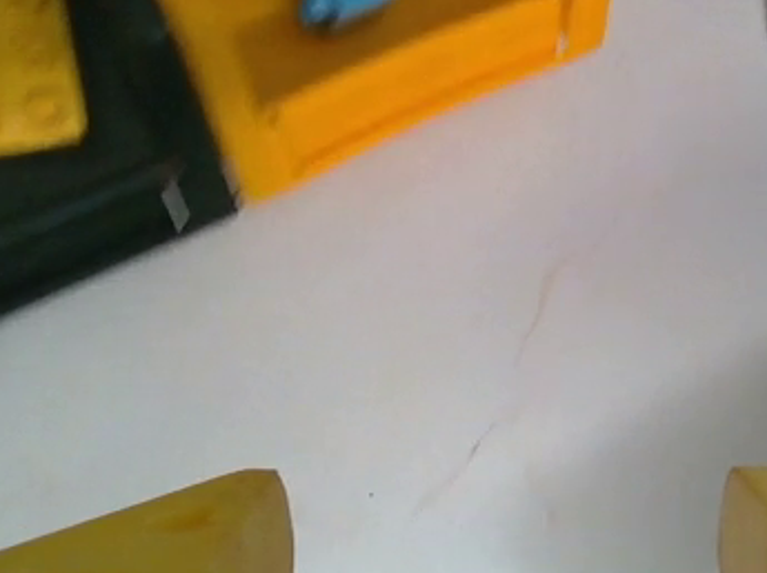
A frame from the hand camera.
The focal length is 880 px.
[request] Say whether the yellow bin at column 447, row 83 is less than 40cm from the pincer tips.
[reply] yes
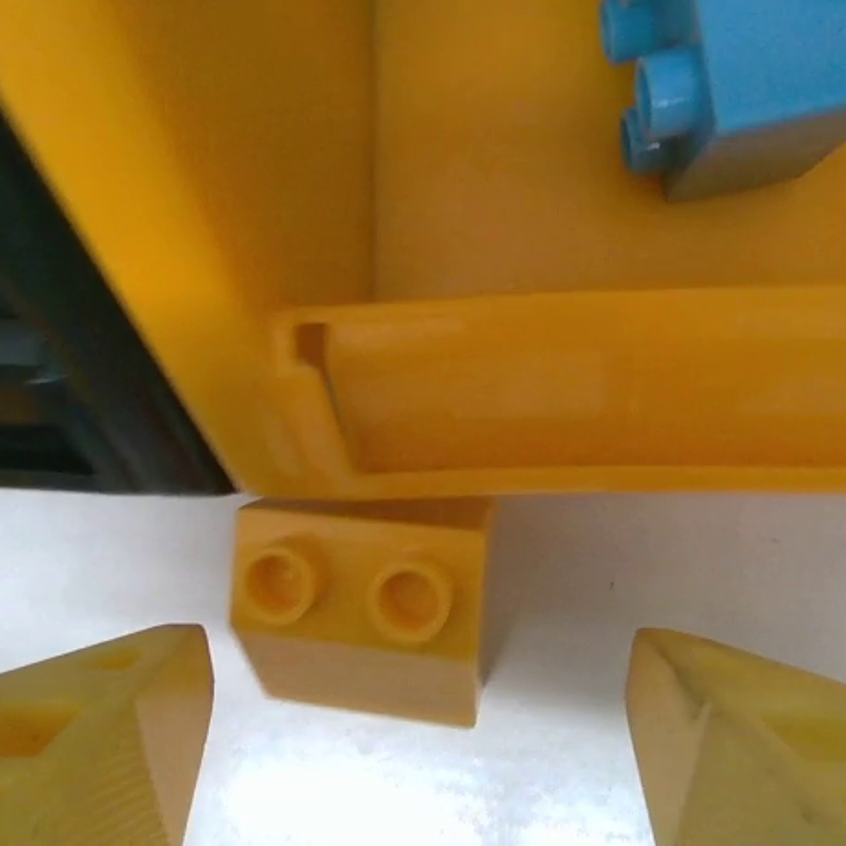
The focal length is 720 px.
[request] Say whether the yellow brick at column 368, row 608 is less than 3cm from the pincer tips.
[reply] yes
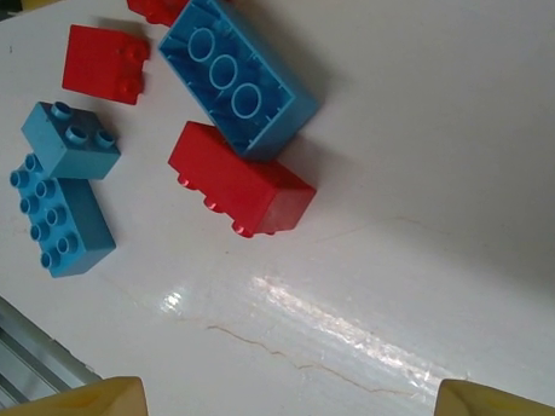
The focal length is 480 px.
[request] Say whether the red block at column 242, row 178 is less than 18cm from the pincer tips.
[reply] yes
